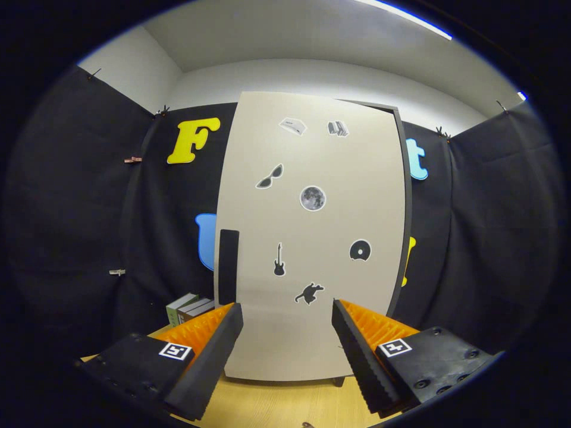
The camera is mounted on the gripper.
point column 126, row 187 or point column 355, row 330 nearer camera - Point column 355, row 330
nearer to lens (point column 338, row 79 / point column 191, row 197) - Point column 191, row 197
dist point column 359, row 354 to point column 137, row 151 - 47.4 inches
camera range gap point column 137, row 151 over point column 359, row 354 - 28.0 inches
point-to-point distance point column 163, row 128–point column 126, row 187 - 17.1 inches
